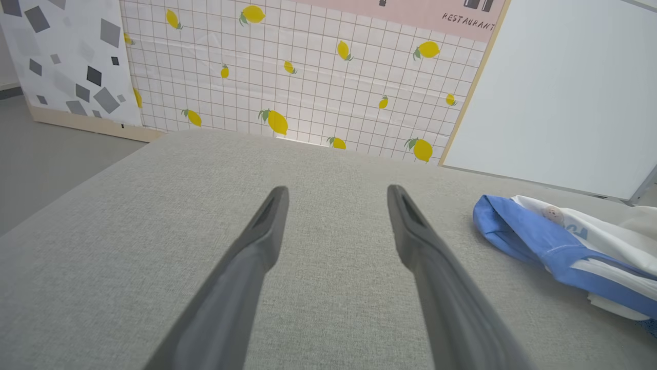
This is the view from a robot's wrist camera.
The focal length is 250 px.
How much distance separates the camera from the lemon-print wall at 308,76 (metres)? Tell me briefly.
Looks like 0.888 metres.
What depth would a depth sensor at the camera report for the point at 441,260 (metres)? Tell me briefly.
Looks like 0.069 metres.
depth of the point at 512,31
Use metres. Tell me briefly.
I'd estimate 0.922 metres.
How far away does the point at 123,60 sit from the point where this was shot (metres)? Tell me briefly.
About 0.887 metres.
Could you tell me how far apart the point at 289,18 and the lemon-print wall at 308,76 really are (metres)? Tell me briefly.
Straight line: 0.187 metres.
